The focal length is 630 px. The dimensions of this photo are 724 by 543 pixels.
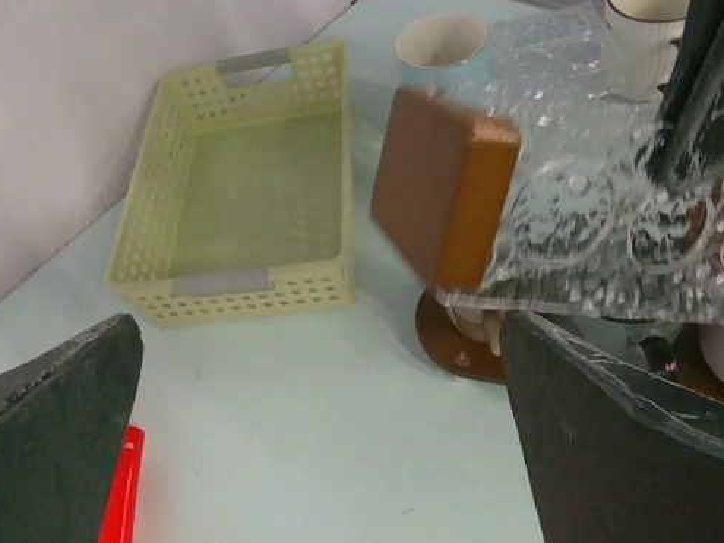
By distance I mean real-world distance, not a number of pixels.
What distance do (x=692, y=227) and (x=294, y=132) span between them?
517mm

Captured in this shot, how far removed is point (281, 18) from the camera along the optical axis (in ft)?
2.531

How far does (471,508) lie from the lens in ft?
1.467

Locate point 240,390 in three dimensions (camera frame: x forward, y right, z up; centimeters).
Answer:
(53.1, -10.4, -10.0)

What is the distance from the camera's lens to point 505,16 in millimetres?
753

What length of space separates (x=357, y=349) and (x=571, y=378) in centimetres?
42.9

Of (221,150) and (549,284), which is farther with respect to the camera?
(221,150)

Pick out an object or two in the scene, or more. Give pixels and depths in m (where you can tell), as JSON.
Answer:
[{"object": "pale mug", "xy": [439, 41], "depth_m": 0.593}, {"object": "white dark-rimmed mug", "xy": [651, 0], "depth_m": 0.600}, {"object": "pale yellow mesh basket", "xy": [234, 287]}]

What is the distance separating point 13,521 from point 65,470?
0.054 feet

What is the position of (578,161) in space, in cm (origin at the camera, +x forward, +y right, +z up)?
(22.4, 7.5, 3.9)

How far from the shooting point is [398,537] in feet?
1.458

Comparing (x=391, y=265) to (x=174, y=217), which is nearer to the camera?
(x=391, y=265)

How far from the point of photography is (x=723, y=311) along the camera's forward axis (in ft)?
0.879

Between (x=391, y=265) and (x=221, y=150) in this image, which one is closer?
(x=391, y=265)

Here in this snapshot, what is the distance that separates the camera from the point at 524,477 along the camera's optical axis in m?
0.452

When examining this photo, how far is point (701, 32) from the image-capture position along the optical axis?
0.219m

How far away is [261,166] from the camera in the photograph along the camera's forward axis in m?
0.680

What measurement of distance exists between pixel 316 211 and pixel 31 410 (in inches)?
21.25
